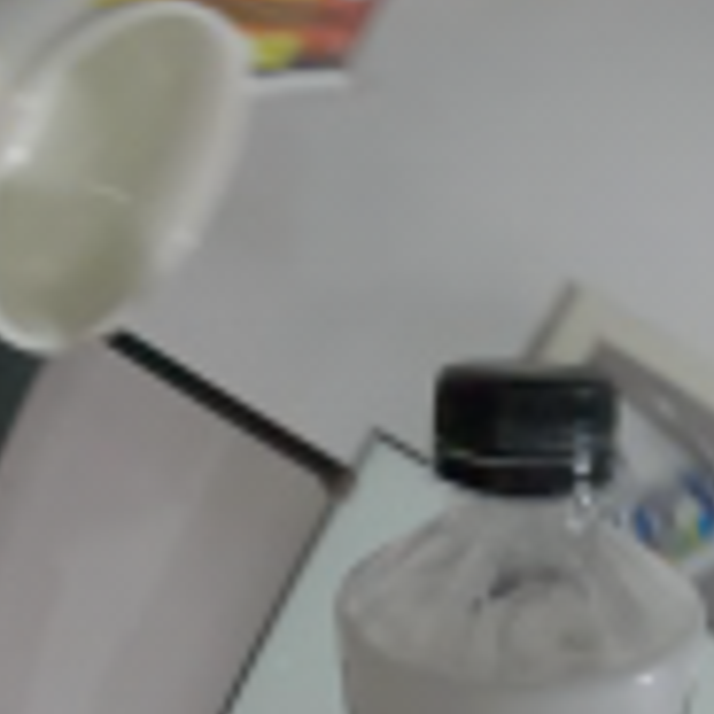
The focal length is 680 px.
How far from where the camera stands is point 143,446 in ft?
3.422

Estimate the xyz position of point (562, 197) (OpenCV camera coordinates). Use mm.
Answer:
(318, -268, 1051)

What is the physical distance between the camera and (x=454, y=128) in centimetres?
109.5

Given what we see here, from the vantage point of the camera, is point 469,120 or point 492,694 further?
point 469,120

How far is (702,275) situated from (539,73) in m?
0.458

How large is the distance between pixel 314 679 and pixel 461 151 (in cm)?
85.5

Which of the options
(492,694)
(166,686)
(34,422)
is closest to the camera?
(492,694)

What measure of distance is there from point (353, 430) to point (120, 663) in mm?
541

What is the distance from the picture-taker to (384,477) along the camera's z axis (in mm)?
537

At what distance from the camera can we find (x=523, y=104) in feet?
3.592

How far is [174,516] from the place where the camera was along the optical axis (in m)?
1.017

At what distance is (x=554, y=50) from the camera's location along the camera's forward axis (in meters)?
1.116

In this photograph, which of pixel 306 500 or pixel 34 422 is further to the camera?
pixel 34 422

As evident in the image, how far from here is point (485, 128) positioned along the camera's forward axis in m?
1.091

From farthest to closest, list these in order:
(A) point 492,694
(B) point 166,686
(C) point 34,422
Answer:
(C) point 34,422, (B) point 166,686, (A) point 492,694

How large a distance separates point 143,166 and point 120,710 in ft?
3.476

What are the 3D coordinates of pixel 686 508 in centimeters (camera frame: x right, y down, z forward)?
(48.9, 21.6, 90.9)

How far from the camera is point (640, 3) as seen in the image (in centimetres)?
112.8

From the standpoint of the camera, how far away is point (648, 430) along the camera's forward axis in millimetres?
940

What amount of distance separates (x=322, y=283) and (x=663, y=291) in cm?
53.5

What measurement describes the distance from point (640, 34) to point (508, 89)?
30.0 cm

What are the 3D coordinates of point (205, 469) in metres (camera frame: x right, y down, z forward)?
(-0.238, 0.162, 1.025)

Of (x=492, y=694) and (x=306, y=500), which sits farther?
(x=306, y=500)
